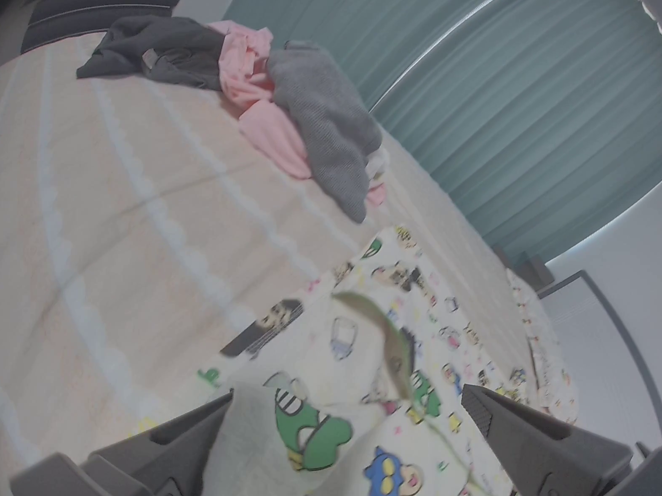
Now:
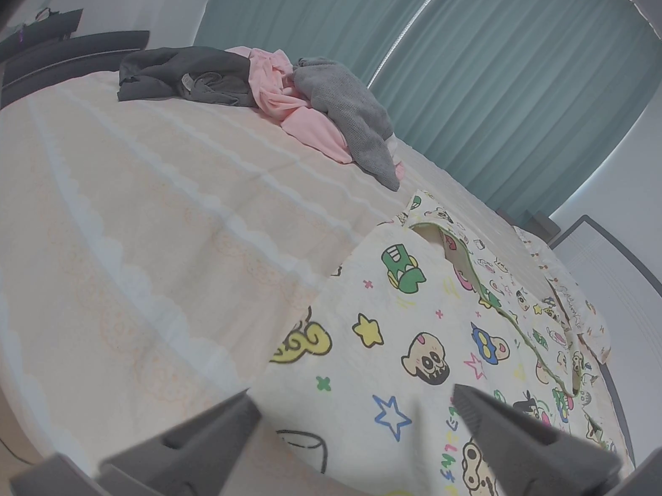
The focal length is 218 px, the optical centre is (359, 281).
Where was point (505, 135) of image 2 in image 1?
[519, 171]
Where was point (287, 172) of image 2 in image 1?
[191, 195]
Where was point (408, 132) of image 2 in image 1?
[420, 146]
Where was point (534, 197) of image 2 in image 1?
[535, 240]
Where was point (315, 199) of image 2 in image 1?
[205, 242]
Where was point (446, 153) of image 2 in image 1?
[454, 176]
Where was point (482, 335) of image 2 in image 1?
[389, 463]
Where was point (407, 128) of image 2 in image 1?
[419, 141]
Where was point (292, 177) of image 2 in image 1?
[193, 203]
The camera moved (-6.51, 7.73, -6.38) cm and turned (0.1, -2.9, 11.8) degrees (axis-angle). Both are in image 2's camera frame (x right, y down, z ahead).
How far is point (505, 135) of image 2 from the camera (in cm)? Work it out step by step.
Match in image 1: (519, 171)
Lens distortion: too large to triangulate
Estimated depth ≈ 110.9 cm
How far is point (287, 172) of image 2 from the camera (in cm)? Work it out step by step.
Match in image 1: (191, 195)
Lens distortion: too large to triangulate
Estimated depth ≈ 21.7 cm
